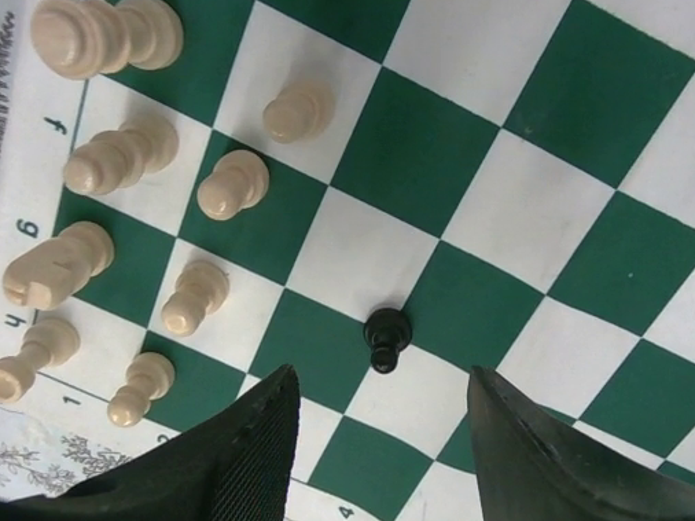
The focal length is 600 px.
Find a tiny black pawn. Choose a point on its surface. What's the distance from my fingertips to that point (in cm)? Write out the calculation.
Where the fingertips would meet: at (383, 378), depth ≈ 14.9 cm
Tiny black pawn: at (388, 331), depth ≈ 18.8 cm
Forward = object depth - fingertip depth = 18.8 - 14.9 = 3.9 cm
Right of the fingertips ≈ 0.1 cm
Down from the fingertips ≈ -1.0 cm
Straight-line distance = sqrt(forward^2 + right^2 + down^2) = sqrt(3.9^2 + 0.1^2 + (-1.0)^2) = 4.0 cm
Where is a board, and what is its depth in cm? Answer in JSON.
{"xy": [627, 164], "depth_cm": 16.7}
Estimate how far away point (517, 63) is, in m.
0.16
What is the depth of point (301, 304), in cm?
19.4
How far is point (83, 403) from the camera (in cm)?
21.9
